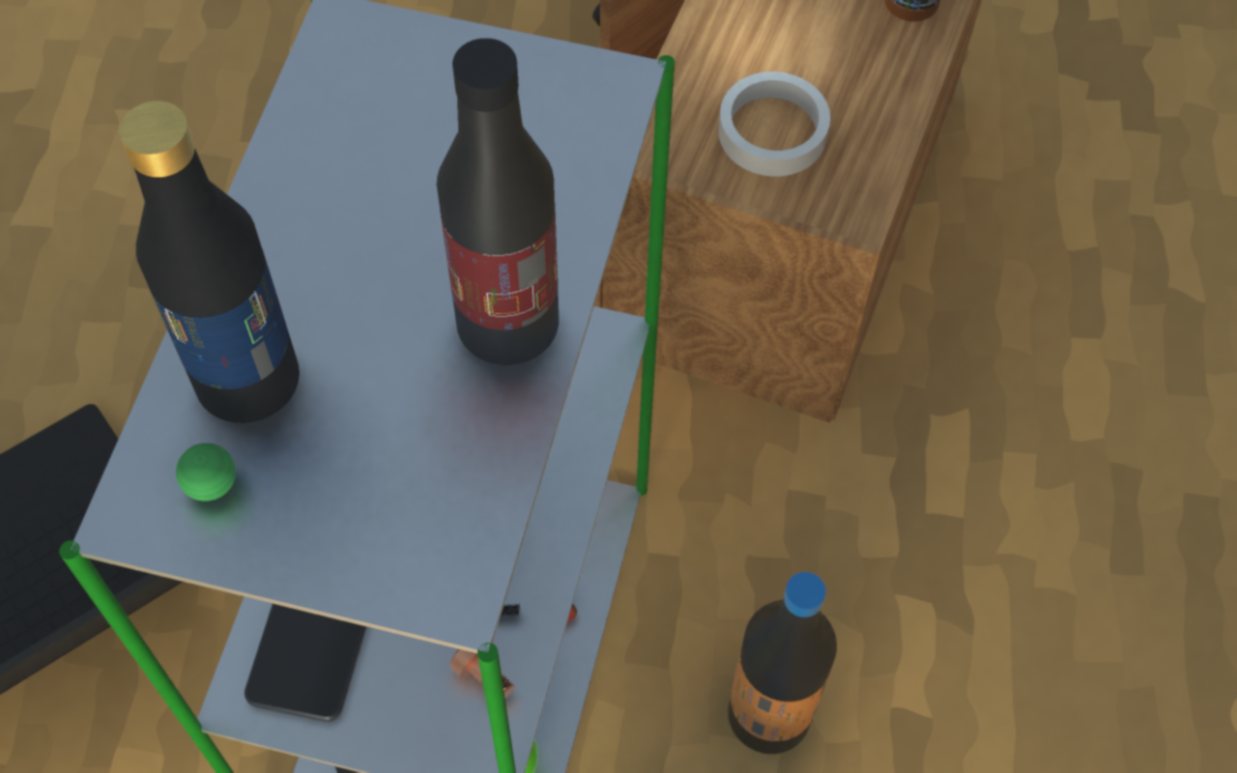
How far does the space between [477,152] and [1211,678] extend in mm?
1037

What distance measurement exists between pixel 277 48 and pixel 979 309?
2.727 ft

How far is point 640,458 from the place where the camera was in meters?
1.564

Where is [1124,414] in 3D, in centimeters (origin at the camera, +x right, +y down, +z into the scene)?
(50.8, 2.8, 168.3)

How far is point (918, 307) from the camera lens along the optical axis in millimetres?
1740

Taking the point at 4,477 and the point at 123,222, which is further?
the point at 123,222

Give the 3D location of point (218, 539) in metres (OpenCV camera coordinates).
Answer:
(-0.216, 0.083, 0.908)

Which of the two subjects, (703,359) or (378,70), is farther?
(703,359)

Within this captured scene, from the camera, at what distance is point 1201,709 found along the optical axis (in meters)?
1.537

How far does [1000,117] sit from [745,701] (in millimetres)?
779

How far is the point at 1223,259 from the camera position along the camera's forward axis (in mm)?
1773

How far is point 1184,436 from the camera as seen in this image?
1.672m

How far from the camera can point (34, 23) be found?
6.256 feet

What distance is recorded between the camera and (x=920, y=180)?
1.760 meters

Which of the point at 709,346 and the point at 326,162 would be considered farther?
the point at 709,346

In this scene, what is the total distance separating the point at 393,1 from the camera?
1.929 m

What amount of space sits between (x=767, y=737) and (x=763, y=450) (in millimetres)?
309
